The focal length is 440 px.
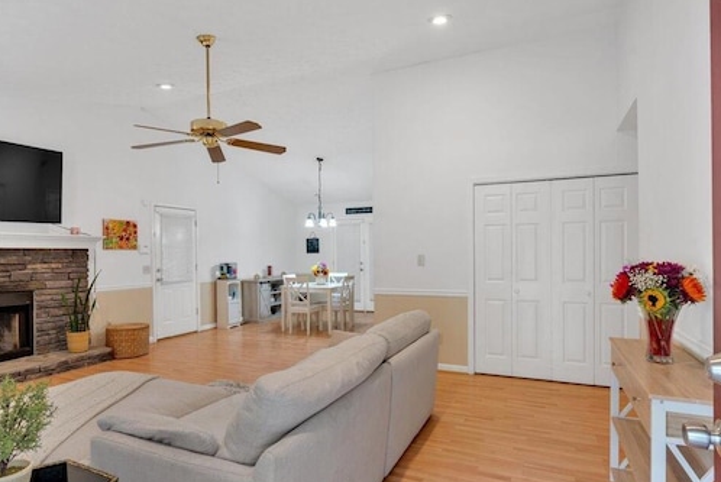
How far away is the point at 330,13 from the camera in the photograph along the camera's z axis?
3.52 m

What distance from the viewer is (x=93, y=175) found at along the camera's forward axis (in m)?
5.52

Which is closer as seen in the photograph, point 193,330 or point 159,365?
point 159,365

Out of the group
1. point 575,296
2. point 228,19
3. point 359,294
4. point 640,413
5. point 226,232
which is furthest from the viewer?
point 359,294

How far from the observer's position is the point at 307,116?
6.11 metres

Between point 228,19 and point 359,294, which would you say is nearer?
point 228,19

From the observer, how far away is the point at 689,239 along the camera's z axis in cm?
226

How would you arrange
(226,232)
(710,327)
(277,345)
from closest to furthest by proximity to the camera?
(710,327)
(277,345)
(226,232)

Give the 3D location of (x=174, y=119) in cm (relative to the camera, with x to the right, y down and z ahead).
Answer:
(-270, -176, 643)

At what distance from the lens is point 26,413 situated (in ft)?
4.07

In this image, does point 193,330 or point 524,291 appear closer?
point 524,291

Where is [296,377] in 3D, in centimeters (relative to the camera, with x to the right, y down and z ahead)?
(-23, 50, 158)

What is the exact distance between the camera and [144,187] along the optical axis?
20.2 feet

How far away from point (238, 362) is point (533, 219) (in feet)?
11.8

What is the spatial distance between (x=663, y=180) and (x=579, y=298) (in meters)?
1.78

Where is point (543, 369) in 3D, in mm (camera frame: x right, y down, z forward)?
(1815, 1280, 4306)

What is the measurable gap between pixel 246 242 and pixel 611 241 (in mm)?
6157

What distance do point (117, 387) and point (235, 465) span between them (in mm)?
1774

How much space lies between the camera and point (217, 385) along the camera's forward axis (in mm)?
3157

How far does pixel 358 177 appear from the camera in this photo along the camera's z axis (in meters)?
8.27

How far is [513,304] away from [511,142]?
1.64 metres

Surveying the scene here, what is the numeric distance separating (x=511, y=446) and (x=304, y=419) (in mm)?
1868

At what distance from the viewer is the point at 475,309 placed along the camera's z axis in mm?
4578
